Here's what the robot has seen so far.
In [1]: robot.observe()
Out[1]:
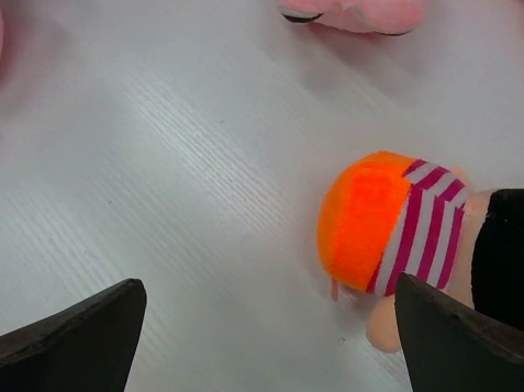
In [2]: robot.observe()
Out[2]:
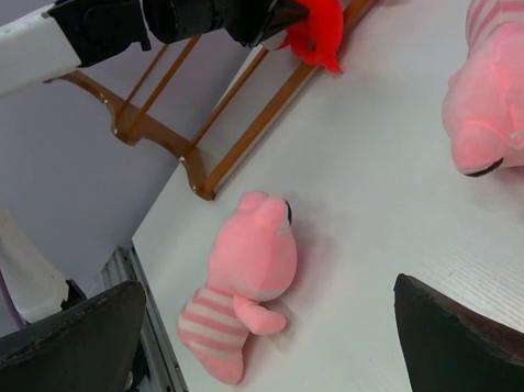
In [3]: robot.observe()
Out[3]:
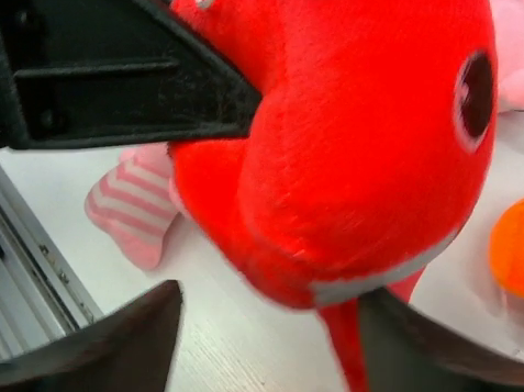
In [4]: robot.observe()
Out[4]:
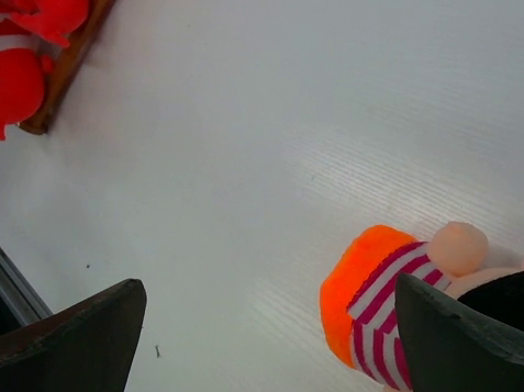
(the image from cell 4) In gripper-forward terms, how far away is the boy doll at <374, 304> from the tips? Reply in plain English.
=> 0.034 m from the fingertips.
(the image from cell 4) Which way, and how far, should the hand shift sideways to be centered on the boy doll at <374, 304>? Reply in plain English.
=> Looks like 0.053 m to the right.
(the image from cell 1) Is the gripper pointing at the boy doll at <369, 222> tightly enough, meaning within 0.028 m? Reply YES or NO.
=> NO
